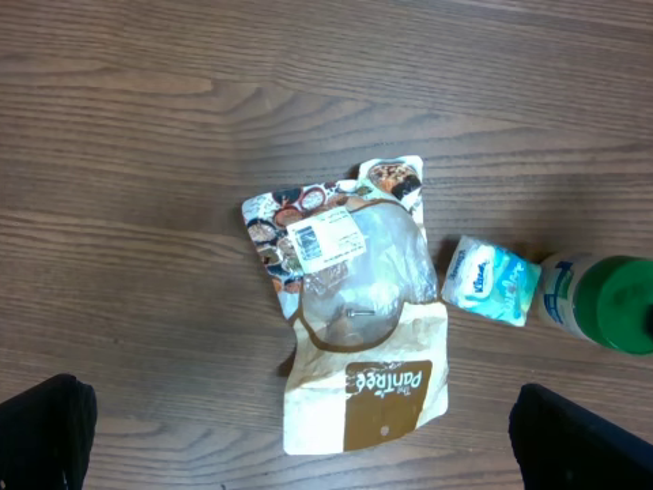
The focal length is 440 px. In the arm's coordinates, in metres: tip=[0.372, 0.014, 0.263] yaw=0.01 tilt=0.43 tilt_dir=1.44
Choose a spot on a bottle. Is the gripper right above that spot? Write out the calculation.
Bottle: pixel (599, 291)
Where the gripper would land: (277, 280)
Offset right in the picture ≈ 0.215 m
Offset up in the picture ≈ -0.001 m
Picture right, in the arm's axes = (cos(yaw), sin(yaw)) = (cos(0.01), sin(0.01)) = (1.000, 0.010)
Picture up, in the arm's axes = (-sin(yaw), cos(yaw)) = (-0.010, 1.000)
Move = offset right * picture right + offset up * picture up = 0.215 * (1.000, 0.010) + (-0.001) * (-0.010, 1.000) = (0.215, 0.001) m
Goal = tip + move = (0.372, 0.014) + (0.215, 0.001) = (0.587, 0.015) m
Distance to move = sqrt(0.215^2 + 0.001^2) = 0.215 m
Lined up (within 0.02 m)? 0.215 >= 0.02, so no
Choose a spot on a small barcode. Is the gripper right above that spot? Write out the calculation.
Small barcode: pixel (312, 252)
Where the gripper would land: (277, 280)
Offset right in the picture ≈ 0.024 m
Offset up in the picture ≈ 0.022 m
Picture right, in the arm's axes = (cos(yaw), sin(yaw)) = (cos(0.01), sin(0.01)) = (1.000, 0.010)
Picture up, in the arm's axes = (-sin(yaw), cos(yaw)) = (-0.010, 1.000)
Move = offset right * picture right + offset up * picture up = 0.024 * (1.000, 0.010) + 0.022 * (-0.010, 1.000) = (0.024, 0.022) m
Goal = tip + move = (0.372, 0.014) + (0.024, 0.022) = (0.396, 0.036) m
Distance to move = sqrt(0.024^2 + 0.022^2) = 0.033 m
Lined up (within 0.02 m)? 0.033 >= 0.02, so no
